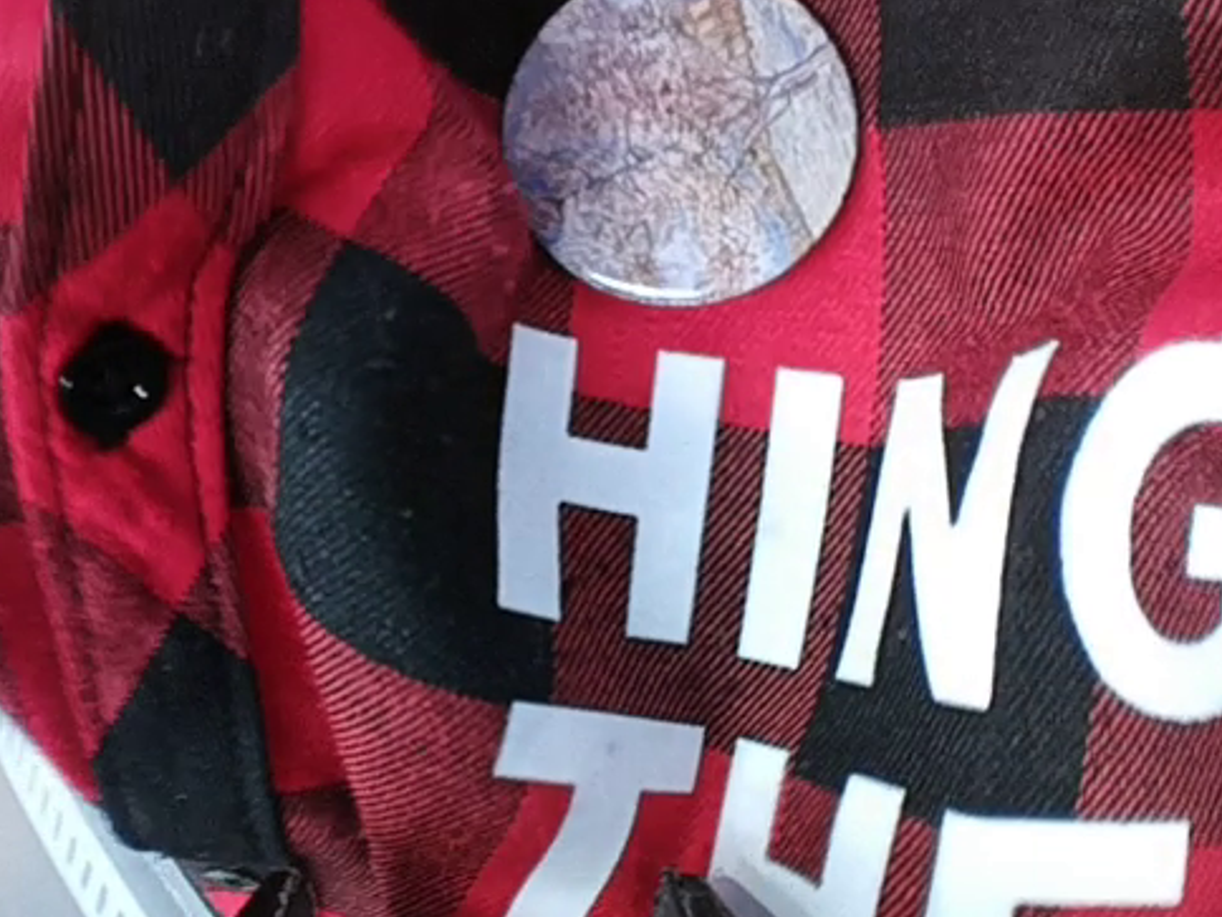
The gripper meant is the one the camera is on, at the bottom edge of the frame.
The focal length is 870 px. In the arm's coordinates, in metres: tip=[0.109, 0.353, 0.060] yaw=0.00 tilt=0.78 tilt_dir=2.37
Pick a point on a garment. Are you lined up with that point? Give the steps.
Garment: at (953, 685)
Going straight down, the gripper lands at: (497, 905)
Offset right in the image ~ 0.050 m
Offset up in the image ~ 0.030 m
Image right, in the arm's axes = (cos(yaw), sin(yaw)) = (cos(0.00), sin(0.00)) = (1.000, 0.000)
Image up, in the arm's axes = (-sin(yaw), cos(yaw)) = (0.000, 1.000)
Move = offset right * image right + offset up * image up = 0.050 * (1.000, 0.000) + 0.030 * (0.000, 1.000) = (0.050, 0.030) m
New position = tip + move = (0.109, 0.353) + (0.050, 0.030) = (0.159, 0.383) m
Length of the move = sqrt(0.050**2 + 0.030**2) = 0.058 m
Lined up (within 0.02 m)? 0.058 >= 0.02, so no
